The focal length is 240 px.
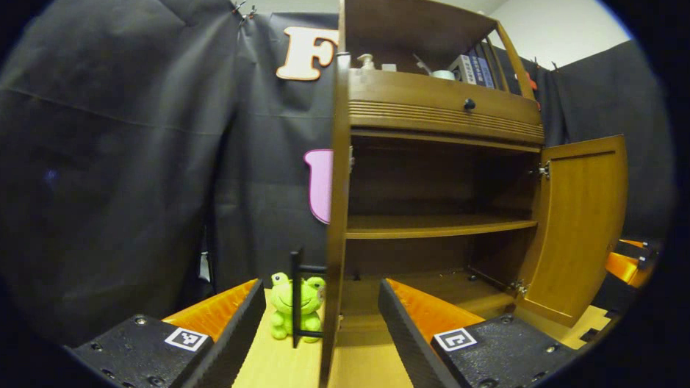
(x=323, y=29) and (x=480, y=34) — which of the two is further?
(x=323, y=29)

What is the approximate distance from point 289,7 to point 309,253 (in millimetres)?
447

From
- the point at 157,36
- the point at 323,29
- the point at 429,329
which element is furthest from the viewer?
the point at 323,29

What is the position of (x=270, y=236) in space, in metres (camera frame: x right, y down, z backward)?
(-0.089, 0.060, -0.273)

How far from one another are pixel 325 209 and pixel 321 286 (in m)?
0.118

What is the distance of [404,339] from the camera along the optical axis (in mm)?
81

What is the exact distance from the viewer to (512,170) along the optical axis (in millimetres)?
229

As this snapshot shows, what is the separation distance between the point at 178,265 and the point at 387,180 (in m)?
0.260

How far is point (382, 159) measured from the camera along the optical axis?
282 mm

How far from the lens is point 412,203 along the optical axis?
11.50 inches

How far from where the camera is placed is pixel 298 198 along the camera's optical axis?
280mm

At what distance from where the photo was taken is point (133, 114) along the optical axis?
128 millimetres

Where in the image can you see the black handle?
[297, 298]

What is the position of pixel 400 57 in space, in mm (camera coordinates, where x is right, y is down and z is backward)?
(80, -204, -259)

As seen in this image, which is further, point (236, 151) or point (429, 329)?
point (236, 151)

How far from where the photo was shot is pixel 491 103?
0.154m

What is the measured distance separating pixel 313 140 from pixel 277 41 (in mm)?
195

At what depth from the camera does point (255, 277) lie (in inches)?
10.39
